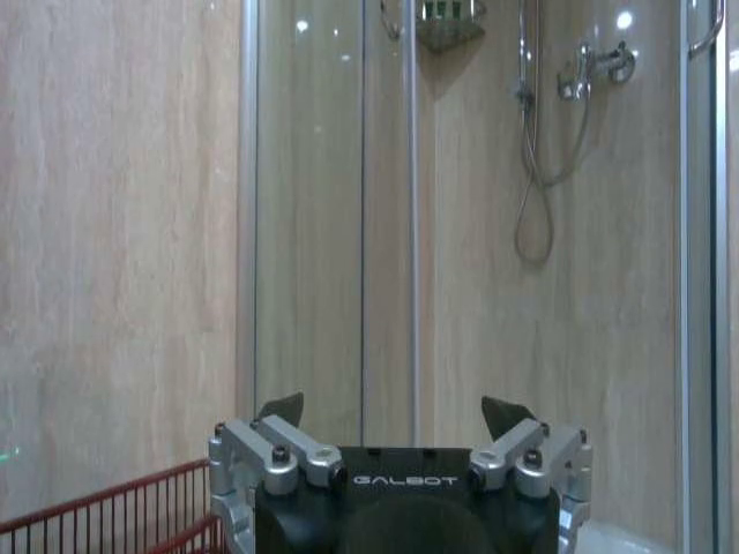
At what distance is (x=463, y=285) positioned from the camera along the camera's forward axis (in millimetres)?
1463

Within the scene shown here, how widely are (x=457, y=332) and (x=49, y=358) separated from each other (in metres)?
1.21

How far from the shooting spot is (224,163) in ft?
2.94

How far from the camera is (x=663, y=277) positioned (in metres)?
1.05

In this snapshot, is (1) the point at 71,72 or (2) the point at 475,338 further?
(2) the point at 475,338

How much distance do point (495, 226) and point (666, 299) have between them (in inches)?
21.07

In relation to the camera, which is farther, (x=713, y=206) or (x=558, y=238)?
(x=558, y=238)

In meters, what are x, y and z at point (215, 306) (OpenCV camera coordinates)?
(-0.365, 0.044, 0.880)

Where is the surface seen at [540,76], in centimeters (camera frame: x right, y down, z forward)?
(57.6, -52.4, 128.4)

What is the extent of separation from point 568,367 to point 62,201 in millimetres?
1334

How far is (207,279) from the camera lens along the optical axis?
86.6 centimetres

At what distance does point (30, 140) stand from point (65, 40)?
151 millimetres

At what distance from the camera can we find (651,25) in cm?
108.3

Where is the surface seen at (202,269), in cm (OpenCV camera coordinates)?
(-38.5, -2.0, 85.7)

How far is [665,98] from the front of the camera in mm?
1047

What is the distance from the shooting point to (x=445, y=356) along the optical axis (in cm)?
150.4

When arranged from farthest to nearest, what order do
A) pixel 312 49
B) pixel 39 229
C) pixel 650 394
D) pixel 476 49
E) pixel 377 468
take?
pixel 476 49 → pixel 650 394 → pixel 312 49 → pixel 39 229 → pixel 377 468

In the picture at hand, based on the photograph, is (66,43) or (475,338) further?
(475,338)

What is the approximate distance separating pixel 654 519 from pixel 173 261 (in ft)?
4.41

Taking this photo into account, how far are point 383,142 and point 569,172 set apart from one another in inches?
32.78

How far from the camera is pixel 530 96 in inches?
50.91

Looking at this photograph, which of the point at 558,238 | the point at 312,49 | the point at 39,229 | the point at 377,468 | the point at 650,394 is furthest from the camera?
the point at 558,238

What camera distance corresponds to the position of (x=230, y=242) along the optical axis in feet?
2.97
